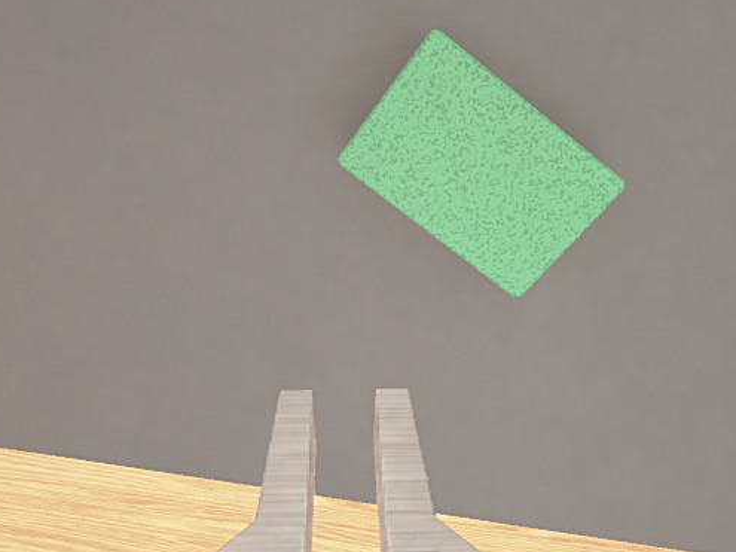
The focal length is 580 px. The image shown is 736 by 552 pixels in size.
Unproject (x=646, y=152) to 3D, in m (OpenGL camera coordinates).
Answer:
(0.106, 0.047, -0.225)

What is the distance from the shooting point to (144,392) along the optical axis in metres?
0.280

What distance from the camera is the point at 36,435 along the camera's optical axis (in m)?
0.294

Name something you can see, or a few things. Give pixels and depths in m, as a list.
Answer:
- sponge (479, 165): 0.205 m

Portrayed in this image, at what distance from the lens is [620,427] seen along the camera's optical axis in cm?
26.8

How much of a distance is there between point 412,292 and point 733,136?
0.135 meters

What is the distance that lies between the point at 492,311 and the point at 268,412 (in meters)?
0.117

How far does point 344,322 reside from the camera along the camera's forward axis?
25.9 cm

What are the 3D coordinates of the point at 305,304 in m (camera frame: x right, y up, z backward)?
(-0.028, -0.013, -0.257)

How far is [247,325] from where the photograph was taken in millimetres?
263

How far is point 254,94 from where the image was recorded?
0.744 ft

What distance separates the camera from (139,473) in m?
1.473

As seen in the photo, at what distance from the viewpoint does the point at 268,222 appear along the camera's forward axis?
245mm
